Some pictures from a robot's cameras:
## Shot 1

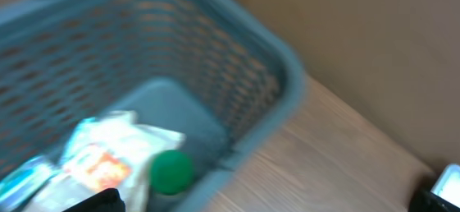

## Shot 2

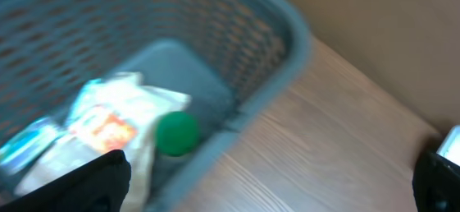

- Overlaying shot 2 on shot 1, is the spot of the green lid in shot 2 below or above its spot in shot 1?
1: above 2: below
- 1
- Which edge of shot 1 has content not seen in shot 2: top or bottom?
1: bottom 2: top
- 2
